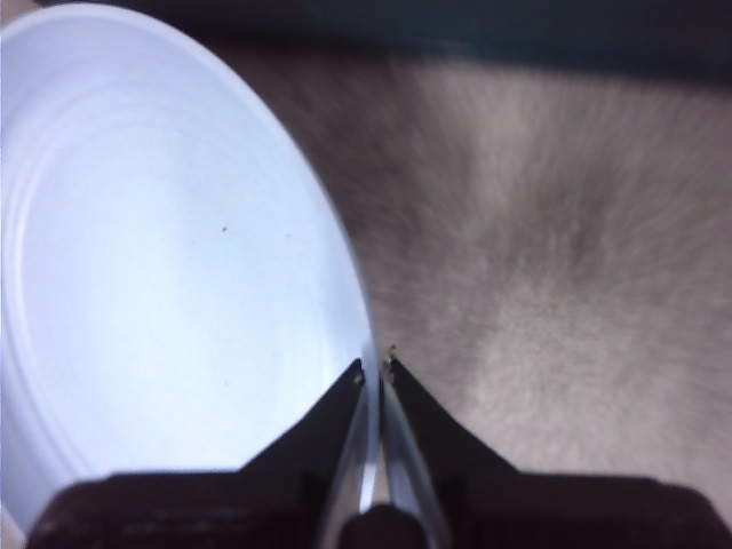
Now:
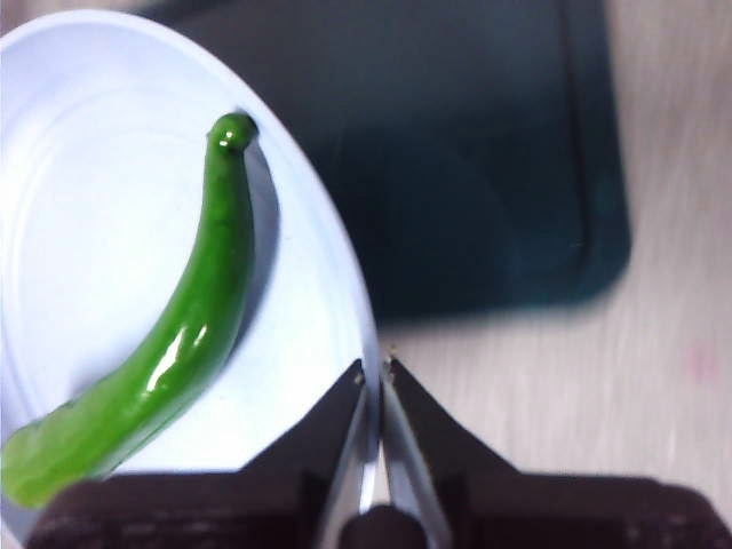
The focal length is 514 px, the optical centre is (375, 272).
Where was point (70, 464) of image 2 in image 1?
out of view
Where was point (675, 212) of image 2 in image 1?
out of view
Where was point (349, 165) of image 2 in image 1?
out of view
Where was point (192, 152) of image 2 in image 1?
out of view
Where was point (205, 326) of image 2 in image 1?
out of view
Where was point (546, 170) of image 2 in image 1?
out of view
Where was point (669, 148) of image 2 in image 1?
out of view
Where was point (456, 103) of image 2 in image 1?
out of view
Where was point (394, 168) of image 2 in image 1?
out of view
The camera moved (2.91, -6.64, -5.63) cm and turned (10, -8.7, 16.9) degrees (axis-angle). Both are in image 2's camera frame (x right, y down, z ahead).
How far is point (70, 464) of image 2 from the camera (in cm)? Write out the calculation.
Match in image 1: out of view, so can't triangulate
Depth by eye ≈ 16.0 cm
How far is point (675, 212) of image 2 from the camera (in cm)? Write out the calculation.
Match in image 1: out of view, so can't triangulate
Depth by eye ≈ 17.0 cm
